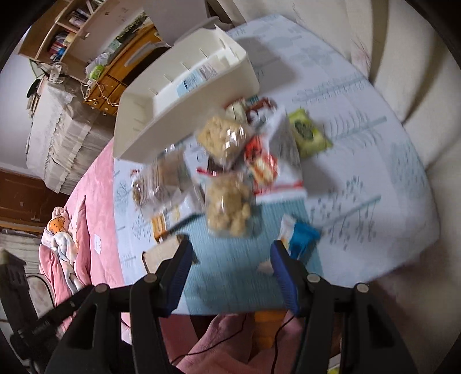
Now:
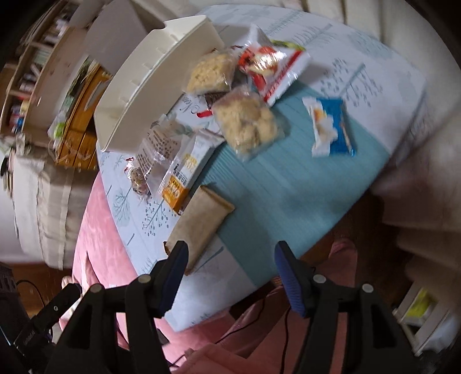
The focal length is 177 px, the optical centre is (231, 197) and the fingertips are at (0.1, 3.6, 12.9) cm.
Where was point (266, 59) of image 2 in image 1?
[265, 170]
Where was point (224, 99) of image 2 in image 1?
[218, 178]
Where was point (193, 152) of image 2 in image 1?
[180, 206]
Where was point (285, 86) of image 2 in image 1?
[274, 198]
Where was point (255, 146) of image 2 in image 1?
[225, 233]
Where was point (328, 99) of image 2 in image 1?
[310, 224]
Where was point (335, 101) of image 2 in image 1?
[314, 230]
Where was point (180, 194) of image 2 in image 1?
[161, 232]
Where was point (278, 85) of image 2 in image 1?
[269, 193]
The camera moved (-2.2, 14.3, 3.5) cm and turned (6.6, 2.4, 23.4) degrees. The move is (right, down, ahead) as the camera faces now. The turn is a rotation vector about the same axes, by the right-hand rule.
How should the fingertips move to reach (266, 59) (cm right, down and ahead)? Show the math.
Same point in image 1: (265, 170)
Lens distortion: too large to triangulate
Depth by eye ≈ 15.5 cm
Right of the camera ≈ 4.1 cm
Down from the camera ≈ -16.1 cm
From the fingertips = (right, down, depth) - fingertips = (4.1, -16.1, 15.5) - (0.1, 3.6, 12.9) = (4.0, -19.7, 2.6) cm
Is that point where the fingertips would close? no
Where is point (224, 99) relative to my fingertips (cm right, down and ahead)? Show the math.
Same point in image 1: (218, 178)
Lens distortion: too large to triangulate
Depth by eye ≈ 21.0 cm
Right of the camera ≈ -0.9 cm
Down from the camera ≈ -13.2 cm
From the fingertips = (right, down, depth) - fingertips = (-0.9, -13.2, 21.0) - (0.1, 3.6, 12.9) = (-1.0, -16.8, 8.1) cm
Is that point where the fingertips would close? no
